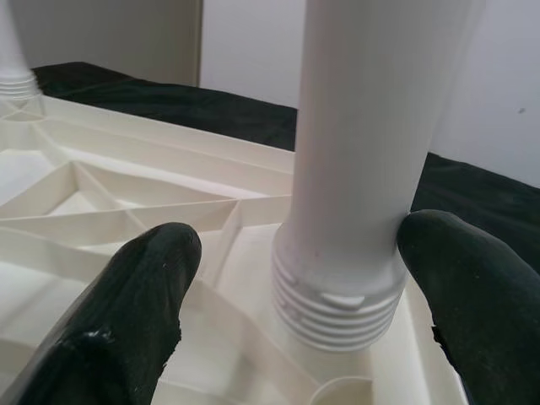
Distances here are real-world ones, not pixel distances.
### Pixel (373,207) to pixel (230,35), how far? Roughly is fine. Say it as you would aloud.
twenty-two inches

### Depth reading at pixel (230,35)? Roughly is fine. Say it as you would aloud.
twenty-two inches

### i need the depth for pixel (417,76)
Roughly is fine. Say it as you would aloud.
three inches

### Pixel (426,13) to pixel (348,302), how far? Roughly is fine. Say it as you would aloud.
three inches

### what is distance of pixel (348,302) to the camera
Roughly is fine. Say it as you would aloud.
four inches

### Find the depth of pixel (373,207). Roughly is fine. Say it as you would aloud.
three inches

